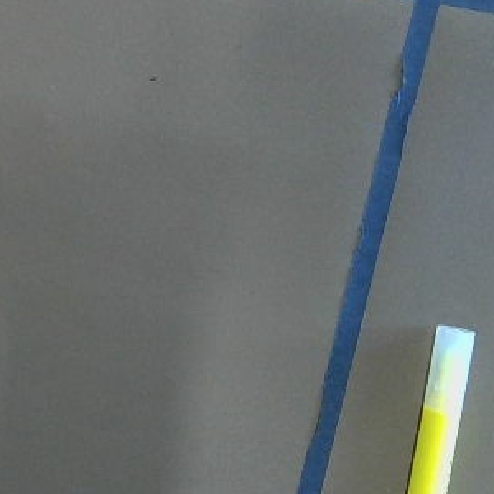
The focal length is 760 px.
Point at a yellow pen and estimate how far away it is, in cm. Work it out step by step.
Location: (430, 475)
Opposite edges: (408, 475), (449, 483)
Span in the image = √((449 − 408)² + (483 − 475)²) = 42 px
Physical span ≈ 1.7 cm
Depth = focal length × physical span ÷ span in the image = 760 × 1.7 ÷ 42 = 30.8 cm
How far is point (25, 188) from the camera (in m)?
0.35
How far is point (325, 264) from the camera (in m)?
0.34
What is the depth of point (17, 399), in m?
0.36
